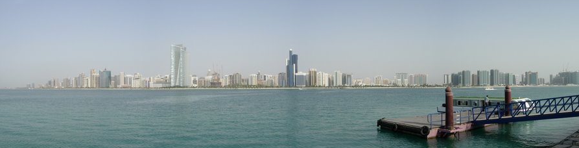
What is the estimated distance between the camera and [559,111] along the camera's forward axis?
24732 mm

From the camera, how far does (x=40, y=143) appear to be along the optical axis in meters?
27.7

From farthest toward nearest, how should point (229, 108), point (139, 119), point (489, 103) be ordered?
1. point (229, 108)
2. point (139, 119)
3. point (489, 103)

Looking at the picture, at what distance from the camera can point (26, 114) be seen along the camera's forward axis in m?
54.0

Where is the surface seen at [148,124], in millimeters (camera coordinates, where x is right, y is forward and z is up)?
(-12774, 38670, -4630)

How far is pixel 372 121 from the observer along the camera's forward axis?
39210 mm

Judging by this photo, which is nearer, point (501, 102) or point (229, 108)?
point (501, 102)

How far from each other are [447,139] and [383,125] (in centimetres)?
568

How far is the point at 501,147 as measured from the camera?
23.6 m

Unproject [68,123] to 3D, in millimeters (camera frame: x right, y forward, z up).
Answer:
(-21632, 41865, -4799)

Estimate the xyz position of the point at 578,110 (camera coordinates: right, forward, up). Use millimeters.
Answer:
(16710, 24013, -2121)

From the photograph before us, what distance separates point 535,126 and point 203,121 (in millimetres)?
29278

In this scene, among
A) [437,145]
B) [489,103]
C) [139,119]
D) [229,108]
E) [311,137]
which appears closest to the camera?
[437,145]

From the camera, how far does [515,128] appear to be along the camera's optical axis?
31593mm

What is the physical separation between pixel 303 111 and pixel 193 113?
13662mm

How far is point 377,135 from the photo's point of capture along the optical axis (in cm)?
2864

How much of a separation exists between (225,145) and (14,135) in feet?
58.5

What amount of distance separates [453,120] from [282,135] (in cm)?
1159

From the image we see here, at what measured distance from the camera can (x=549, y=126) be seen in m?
32.1

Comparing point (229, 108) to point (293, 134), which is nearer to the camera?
point (293, 134)

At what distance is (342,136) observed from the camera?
28533 millimetres

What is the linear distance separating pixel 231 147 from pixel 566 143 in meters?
17.8

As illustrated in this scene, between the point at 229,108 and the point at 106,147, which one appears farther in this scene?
the point at 229,108
